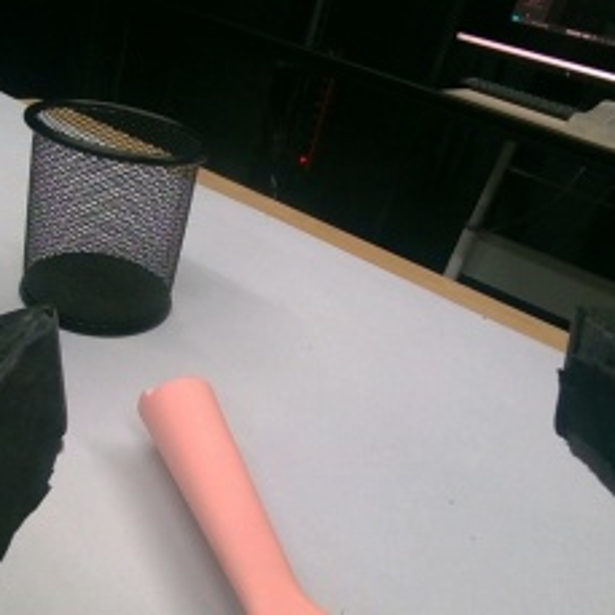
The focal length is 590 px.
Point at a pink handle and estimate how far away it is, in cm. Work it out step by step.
Pixel: (178, 409)
Edges: (200, 519), (255, 492)
Apparent size = √((255 - 200)² + (519 - 492)²) = 61 px
Real size ≈ 2.0 cm
Depth = focal length · real size / apparent size = 590 · 2.0 / 61 = 19.3 cm
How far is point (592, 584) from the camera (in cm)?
23.5
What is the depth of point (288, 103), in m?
1.759
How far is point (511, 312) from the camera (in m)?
0.518
